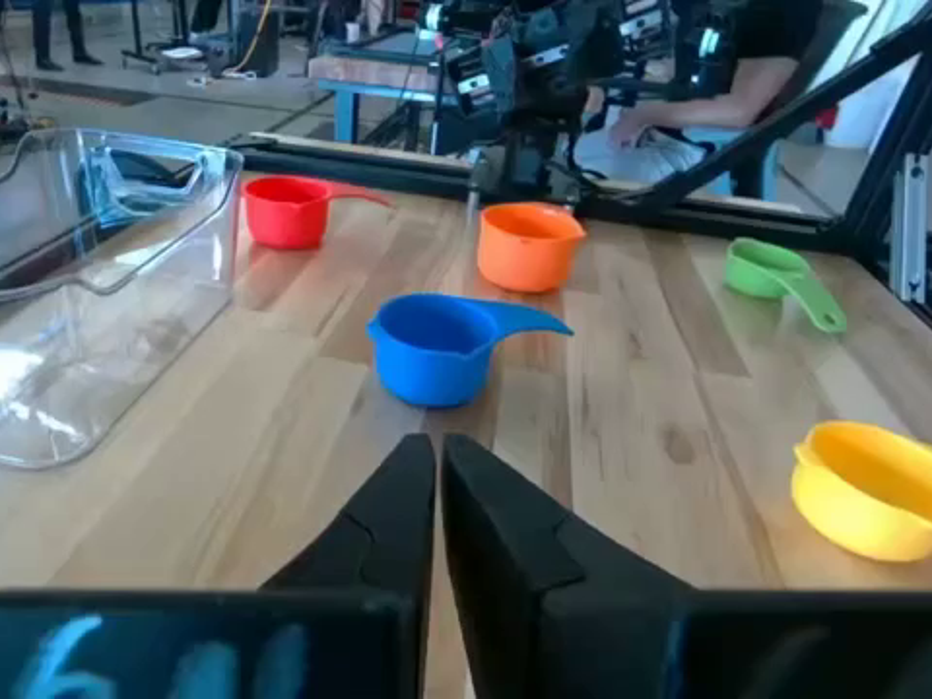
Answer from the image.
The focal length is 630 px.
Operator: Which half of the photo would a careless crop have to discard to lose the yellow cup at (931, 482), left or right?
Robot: right
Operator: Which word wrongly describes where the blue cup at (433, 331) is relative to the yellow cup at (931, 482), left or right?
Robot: right
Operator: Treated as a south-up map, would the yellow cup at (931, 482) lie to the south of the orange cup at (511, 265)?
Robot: no
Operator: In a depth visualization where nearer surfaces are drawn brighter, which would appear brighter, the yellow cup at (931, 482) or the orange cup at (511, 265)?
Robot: the yellow cup
